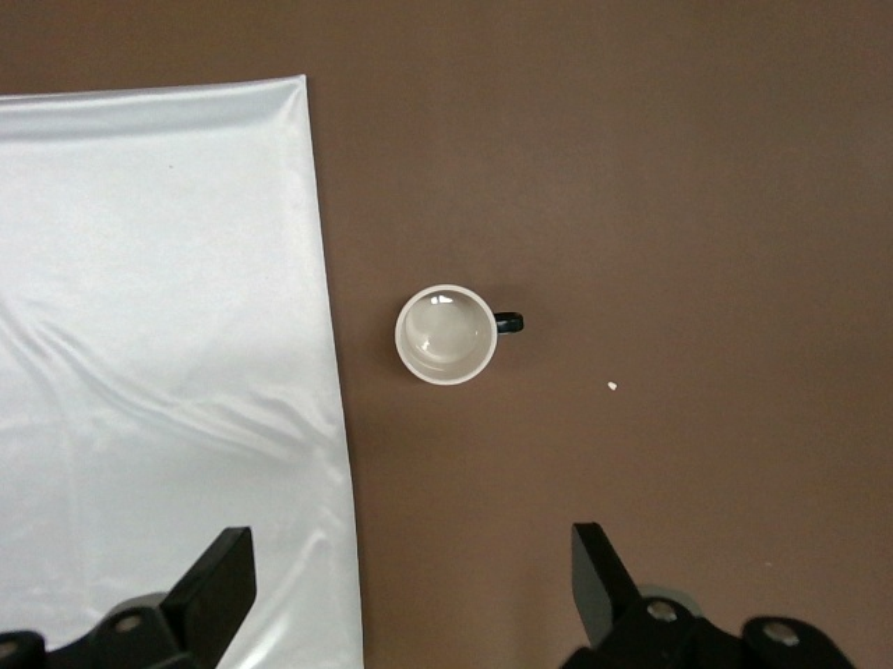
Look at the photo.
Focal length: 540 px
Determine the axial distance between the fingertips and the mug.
approx. 0.427 m
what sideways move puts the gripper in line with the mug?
right by 0.013 m
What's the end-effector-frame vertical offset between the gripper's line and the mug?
up by 0.017 m
